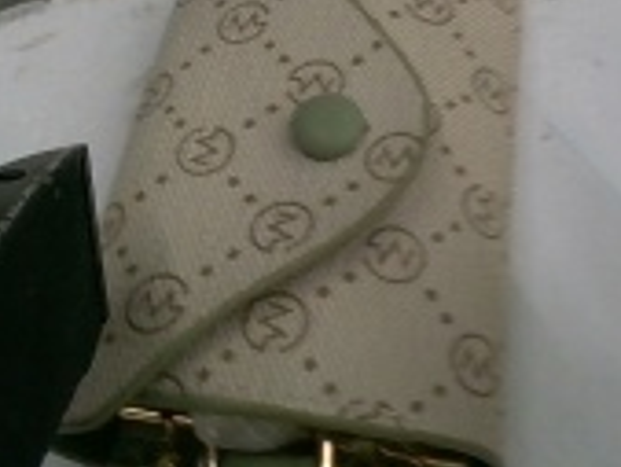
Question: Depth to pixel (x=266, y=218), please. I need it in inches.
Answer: Roughly 4.2 in.

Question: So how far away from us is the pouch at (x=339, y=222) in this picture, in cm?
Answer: Roughly 10.3 cm.

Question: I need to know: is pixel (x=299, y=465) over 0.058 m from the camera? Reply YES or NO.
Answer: YES.

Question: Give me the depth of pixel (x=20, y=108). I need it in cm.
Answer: Roughly 15.5 cm.

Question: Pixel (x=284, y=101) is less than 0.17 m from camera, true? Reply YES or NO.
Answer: YES.

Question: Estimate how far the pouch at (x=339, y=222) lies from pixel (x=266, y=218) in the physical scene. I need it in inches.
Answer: Roughly 0.4 in.

